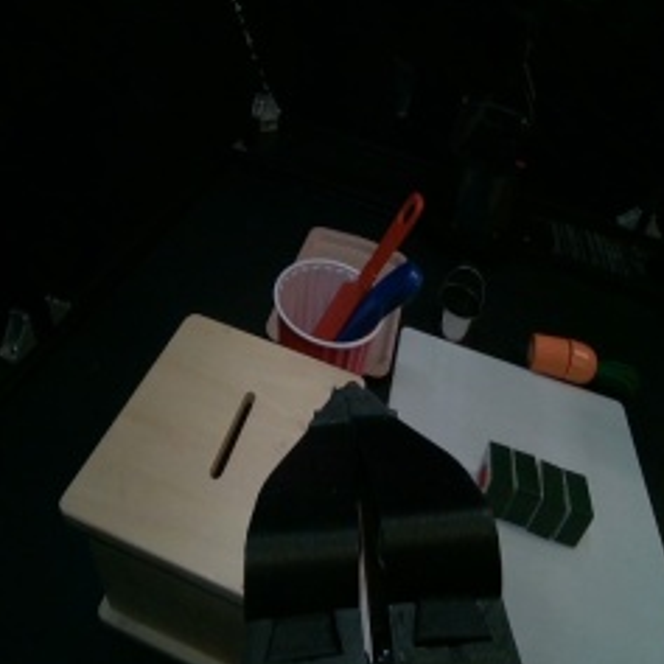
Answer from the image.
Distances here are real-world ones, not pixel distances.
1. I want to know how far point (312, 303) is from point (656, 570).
About 35.5 centimetres.
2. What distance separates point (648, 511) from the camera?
About 40.3 centimetres.
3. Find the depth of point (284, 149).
About 80.9 centimetres.
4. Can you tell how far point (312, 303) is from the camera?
About 42.7 centimetres.
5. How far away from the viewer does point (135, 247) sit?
About 53.9 centimetres.
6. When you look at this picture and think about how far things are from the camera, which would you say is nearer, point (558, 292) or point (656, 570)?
Point (656, 570).
